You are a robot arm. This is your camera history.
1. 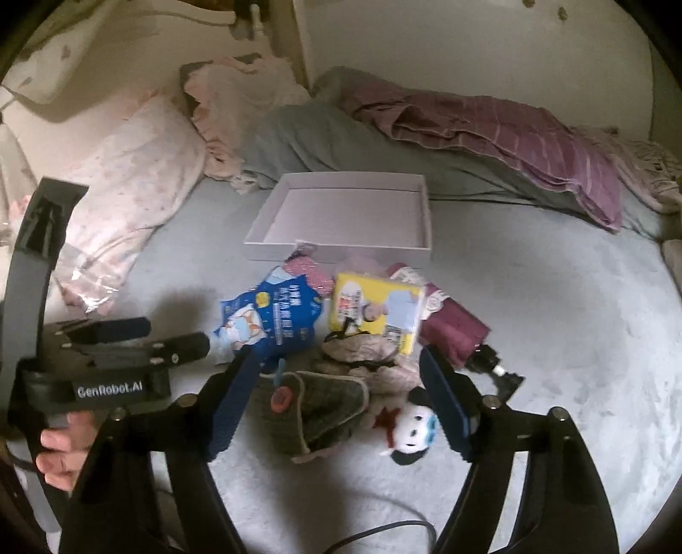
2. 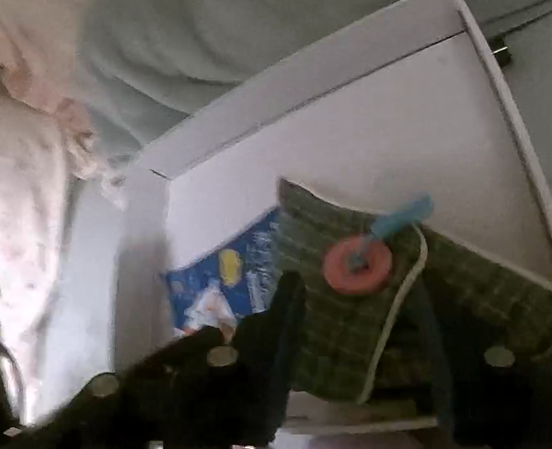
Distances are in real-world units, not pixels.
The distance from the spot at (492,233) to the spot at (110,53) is 330 mm.
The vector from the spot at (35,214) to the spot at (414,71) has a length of 588 mm.
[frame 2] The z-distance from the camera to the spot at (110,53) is 312 mm.
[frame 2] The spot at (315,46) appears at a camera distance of 209 mm.
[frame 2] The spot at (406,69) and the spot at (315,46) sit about 54 mm from each other.
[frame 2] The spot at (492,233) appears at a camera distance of 143 mm.
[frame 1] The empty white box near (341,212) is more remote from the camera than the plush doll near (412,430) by 260 mm.
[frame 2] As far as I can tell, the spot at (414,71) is 200 mm from the camera.
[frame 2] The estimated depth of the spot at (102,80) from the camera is 329 mm.
